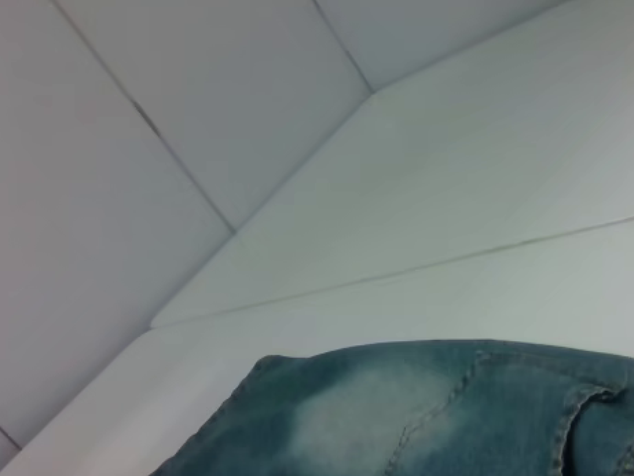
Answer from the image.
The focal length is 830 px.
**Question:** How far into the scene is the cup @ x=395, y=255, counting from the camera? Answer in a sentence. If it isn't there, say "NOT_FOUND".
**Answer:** NOT_FOUND

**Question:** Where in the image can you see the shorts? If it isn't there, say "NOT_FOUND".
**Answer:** x=471, y=456

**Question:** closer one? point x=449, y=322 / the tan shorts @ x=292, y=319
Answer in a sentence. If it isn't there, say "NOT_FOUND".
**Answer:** NOT_FOUND

